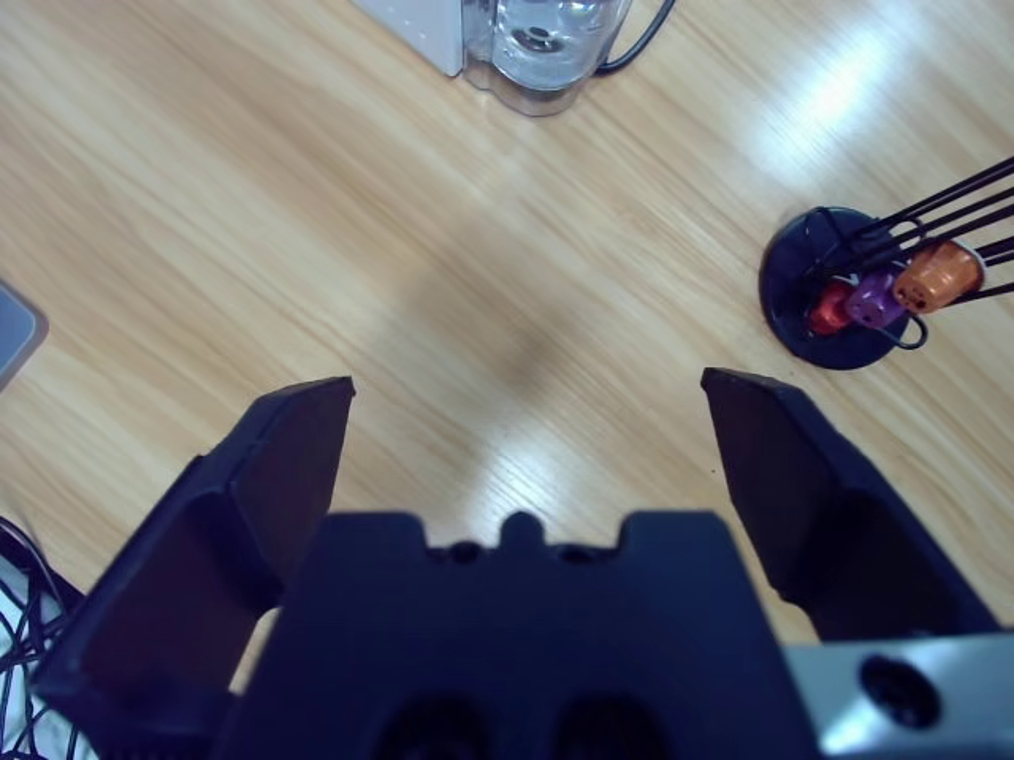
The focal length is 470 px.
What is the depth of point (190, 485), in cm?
6.9
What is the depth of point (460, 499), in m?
0.294
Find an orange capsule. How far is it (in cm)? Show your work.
Pixel: (948, 269)
Edge pixels: (925, 251), (949, 301)
Size in the image = √((949 - 925)² + (301 - 251)²) = 55 px
True size ≈ 2.7 cm
Depth = focal length × true size / size in the image = 470 × 2.7 / 55 = 23.1 cm
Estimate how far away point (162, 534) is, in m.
0.062
